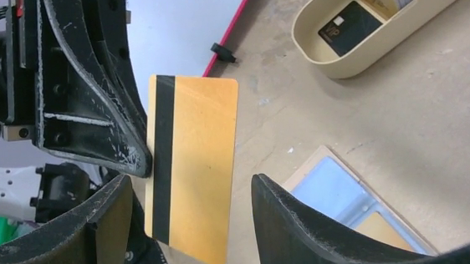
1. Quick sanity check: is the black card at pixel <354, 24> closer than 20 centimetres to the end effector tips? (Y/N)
N
